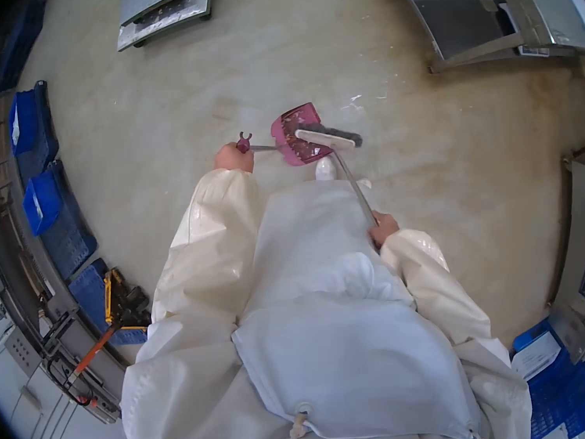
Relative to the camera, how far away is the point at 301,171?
1092mm

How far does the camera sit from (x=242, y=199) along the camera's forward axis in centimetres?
38.3

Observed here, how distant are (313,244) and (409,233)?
0.19m

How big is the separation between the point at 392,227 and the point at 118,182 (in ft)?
5.34

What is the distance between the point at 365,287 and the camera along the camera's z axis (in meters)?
0.34

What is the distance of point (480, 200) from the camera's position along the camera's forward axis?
1052 millimetres

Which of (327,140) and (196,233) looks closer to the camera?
(196,233)

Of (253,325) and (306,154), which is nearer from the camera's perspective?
(253,325)

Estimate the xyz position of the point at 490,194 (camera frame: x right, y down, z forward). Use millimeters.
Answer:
(1143, -152, 1039)

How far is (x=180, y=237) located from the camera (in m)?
0.36

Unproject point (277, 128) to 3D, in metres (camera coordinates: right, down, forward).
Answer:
(-0.074, -0.413, 1.043)

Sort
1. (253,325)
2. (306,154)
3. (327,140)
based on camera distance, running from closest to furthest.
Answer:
(253,325) < (327,140) < (306,154)

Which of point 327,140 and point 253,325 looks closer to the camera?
point 253,325

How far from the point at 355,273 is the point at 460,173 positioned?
3.684 ft

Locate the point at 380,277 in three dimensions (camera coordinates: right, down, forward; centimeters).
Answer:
(13.7, 9.2, 35.3)

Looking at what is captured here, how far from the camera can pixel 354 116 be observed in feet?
3.50

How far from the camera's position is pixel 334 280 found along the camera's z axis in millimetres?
343

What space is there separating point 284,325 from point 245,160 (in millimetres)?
325

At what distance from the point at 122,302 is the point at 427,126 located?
2.54m

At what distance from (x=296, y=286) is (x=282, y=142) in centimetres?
85.5

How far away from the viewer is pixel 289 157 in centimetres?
109.4

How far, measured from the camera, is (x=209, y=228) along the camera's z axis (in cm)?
34.6

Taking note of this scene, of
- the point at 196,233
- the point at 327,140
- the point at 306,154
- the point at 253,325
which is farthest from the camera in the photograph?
the point at 306,154
